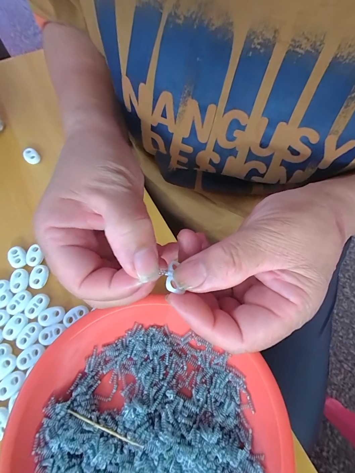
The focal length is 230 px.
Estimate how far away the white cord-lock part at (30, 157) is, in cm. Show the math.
Endpoints: (22, 156), (40, 156)
True size: about 2.1 cm
Apparent size = 40 - 22 = 18 px
Depth = focal length * true size / apparent size = 230 * 2.1 / 18 = 26.8 cm
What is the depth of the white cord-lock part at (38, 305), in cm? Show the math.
Endpoints: (25, 315), (47, 295)
True size: about 2.7 cm
Apparent size = sqrt((47 - 25)^2 + (315 - 295)^2) = 30 px
Depth = focal length * true size / apparent size = 230 * 2.7 / 30 = 20.7 cm
